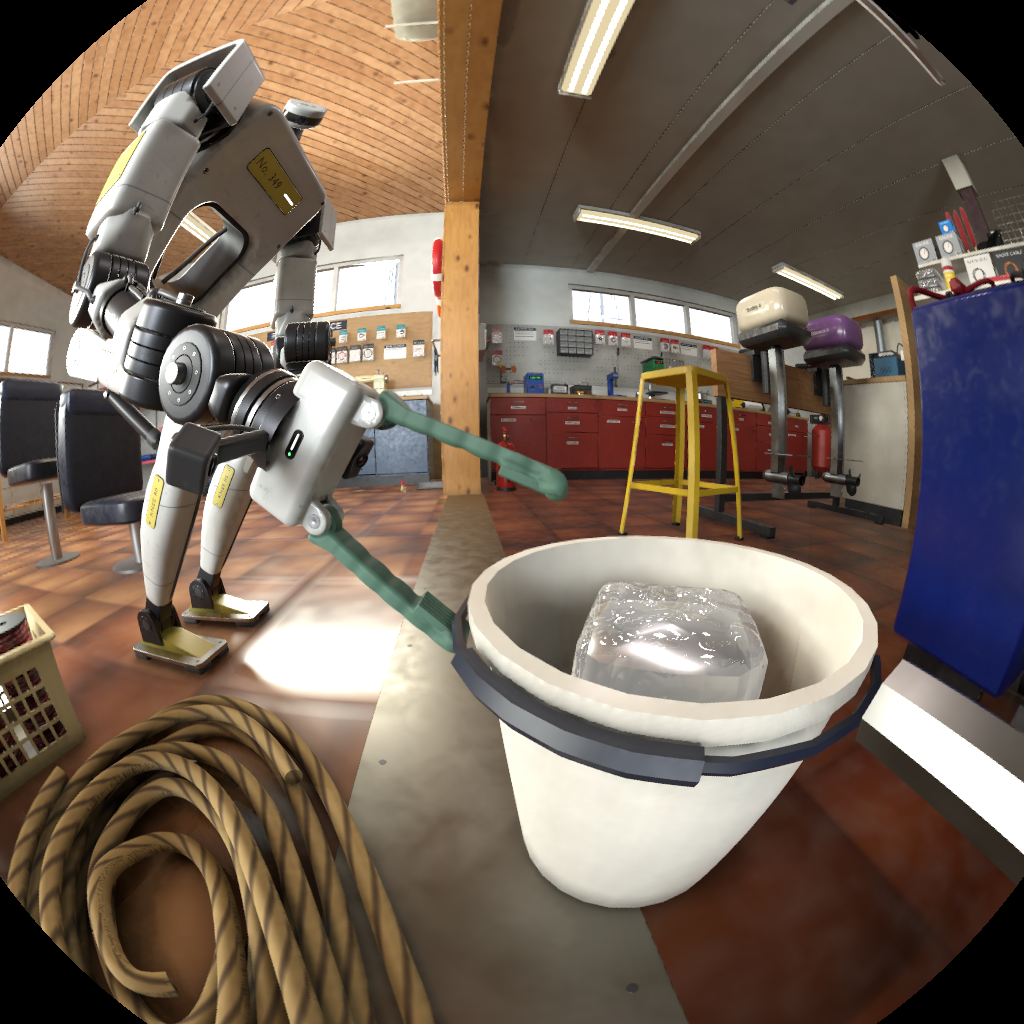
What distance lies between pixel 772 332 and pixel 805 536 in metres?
0.94

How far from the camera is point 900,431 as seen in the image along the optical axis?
1319 mm

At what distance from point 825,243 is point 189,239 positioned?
756.5 cm

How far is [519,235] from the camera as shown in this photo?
10.502 ft

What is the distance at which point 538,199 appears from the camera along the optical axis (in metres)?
2.53

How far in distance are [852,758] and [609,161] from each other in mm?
3406

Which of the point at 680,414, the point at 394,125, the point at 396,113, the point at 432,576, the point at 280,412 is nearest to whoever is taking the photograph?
the point at 280,412

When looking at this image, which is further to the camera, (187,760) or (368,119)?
(368,119)

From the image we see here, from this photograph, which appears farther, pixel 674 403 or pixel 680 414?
pixel 674 403

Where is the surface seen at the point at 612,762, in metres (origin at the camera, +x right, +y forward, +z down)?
(0.035, 0.108, 0.087)

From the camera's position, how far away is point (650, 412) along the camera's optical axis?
3.79 metres

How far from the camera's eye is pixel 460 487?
2813 mm

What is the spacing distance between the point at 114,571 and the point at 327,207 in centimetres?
149.1

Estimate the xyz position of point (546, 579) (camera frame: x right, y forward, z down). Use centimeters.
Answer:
(3.1, 33.5, 6.0)

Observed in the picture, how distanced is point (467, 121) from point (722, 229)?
2651 millimetres

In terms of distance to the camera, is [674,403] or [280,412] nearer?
[280,412]

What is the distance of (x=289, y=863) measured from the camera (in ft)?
0.58

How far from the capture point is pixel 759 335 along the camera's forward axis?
1.40m

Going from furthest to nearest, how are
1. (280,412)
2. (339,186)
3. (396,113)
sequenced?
(339,186) → (396,113) → (280,412)

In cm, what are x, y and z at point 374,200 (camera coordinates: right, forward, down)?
(-164.7, 324.6, -373.1)

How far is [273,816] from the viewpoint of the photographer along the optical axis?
8.75 inches

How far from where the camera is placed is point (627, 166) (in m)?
1.96

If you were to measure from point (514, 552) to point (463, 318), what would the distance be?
2098 millimetres
